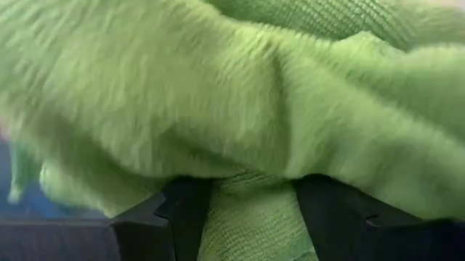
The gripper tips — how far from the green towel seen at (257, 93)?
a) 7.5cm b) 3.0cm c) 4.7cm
c
